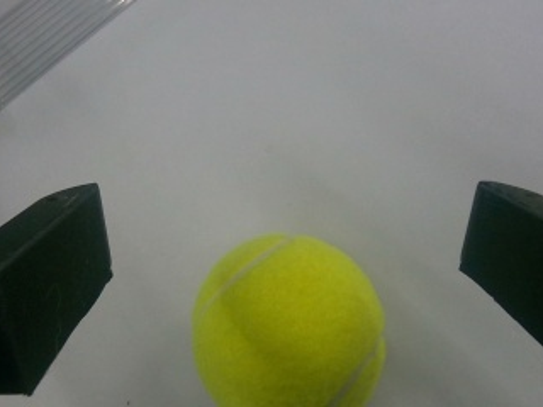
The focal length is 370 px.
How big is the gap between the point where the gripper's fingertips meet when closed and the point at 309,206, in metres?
0.072

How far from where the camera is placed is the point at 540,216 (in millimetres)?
71

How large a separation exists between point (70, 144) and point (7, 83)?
0.304ft

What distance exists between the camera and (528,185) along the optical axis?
0.546 ft

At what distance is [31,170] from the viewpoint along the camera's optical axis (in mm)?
230

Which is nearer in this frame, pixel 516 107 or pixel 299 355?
pixel 299 355

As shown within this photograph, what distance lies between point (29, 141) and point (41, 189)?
44 millimetres

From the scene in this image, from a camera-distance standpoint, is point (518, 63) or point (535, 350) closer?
point (535, 350)

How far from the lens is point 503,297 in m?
0.079

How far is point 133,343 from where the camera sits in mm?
171

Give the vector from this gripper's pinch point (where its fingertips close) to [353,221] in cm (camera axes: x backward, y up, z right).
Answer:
(-6.3, 0.0, 3.4)

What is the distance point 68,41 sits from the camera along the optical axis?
0.892ft

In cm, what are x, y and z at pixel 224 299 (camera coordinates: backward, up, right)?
(-10.9, -2.9, -1.4)

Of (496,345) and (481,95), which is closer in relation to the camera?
(496,345)

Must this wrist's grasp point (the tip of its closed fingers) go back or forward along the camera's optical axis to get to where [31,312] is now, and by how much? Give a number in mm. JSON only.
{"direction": "back", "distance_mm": 52}

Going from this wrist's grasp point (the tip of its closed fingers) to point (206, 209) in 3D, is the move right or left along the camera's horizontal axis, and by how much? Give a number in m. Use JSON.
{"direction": "left", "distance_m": 0.039}

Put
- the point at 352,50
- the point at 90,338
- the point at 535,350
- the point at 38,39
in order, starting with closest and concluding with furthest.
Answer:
the point at 535,350 → the point at 90,338 → the point at 352,50 → the point at 38,39

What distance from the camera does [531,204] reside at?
0.247 feet

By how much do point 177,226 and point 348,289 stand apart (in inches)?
4.32

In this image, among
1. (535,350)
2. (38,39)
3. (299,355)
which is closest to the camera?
(299,355)

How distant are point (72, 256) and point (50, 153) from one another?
0.641ft

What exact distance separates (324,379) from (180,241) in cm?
11.1

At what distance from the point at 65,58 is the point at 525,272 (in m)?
0.306

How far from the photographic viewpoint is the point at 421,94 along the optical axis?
196 millimetres

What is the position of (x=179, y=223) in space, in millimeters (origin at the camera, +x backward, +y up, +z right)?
(-192, -10, -49)

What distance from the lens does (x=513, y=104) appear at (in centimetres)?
18.4

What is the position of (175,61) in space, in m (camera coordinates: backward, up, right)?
(-0.242, 0.094, -0.064)
